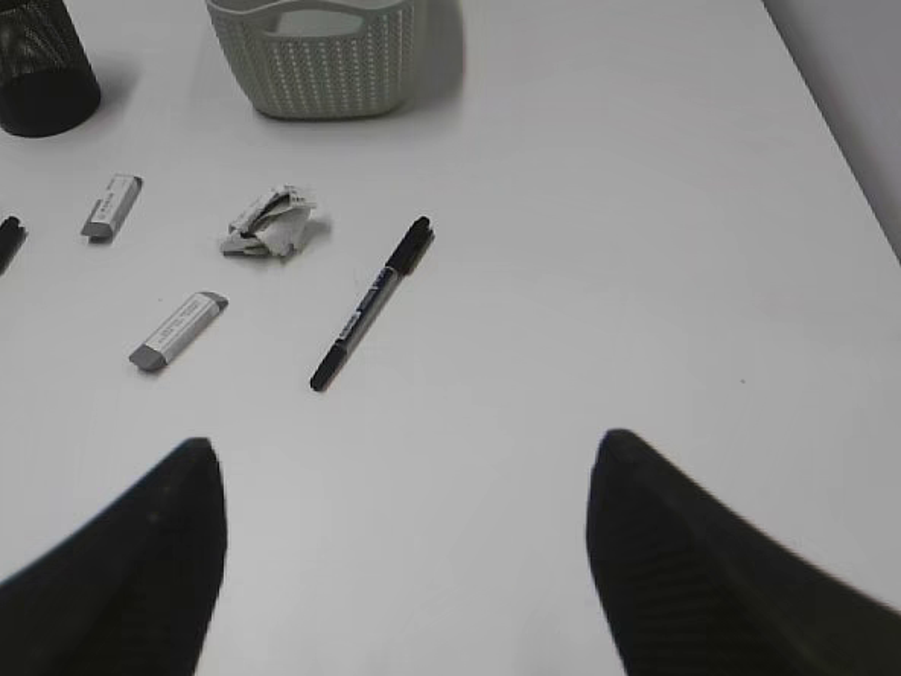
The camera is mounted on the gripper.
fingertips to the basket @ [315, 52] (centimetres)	43.4
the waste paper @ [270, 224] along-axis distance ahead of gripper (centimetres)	34.0
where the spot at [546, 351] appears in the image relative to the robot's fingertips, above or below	above
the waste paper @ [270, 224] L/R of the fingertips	left
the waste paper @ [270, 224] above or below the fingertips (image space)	above
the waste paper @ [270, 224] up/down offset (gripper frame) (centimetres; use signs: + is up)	-5.1
